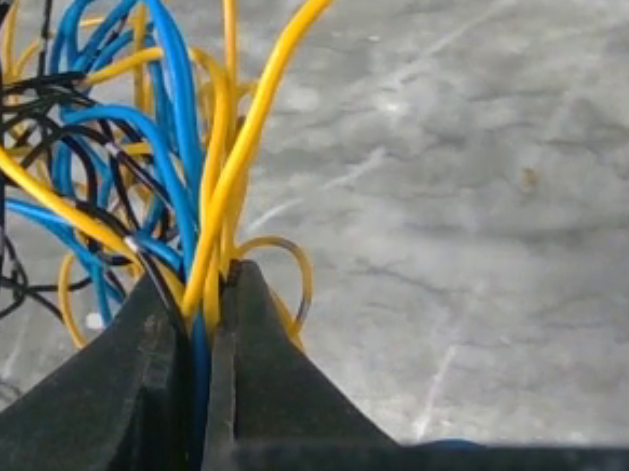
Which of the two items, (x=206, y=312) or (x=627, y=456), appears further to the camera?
(x=206, y=312)

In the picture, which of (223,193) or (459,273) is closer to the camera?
(223,193)

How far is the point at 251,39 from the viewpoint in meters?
0.249

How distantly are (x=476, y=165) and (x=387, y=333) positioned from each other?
4.8 centimetres

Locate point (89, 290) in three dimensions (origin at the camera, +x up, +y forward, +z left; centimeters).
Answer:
(-1.7, 28.7, 7.0)

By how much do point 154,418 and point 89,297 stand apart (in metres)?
0.211

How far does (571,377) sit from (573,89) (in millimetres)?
64

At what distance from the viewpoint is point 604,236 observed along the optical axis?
21.1 cm

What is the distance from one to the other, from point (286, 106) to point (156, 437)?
0.569 ft

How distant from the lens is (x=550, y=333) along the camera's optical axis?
0.219 metres

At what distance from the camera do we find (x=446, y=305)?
231 millimetres

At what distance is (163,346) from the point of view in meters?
0.103

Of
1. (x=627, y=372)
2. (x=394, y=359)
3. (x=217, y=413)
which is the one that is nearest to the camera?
(x=217, y=413)

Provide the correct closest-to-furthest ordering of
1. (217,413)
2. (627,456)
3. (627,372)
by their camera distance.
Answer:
(627,456) → (217,413) → (627,372)

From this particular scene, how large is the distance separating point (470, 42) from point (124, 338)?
14.1 cm

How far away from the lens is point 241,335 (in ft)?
0.349

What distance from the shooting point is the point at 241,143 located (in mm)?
130

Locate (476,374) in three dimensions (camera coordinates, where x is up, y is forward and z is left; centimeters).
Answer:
(-3.3, 22.9, -3.8)

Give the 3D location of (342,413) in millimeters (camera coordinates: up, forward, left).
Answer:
(-16, 87, -2)

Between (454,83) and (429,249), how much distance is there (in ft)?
0.133

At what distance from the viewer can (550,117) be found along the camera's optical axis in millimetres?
213

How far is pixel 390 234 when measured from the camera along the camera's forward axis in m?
0.236
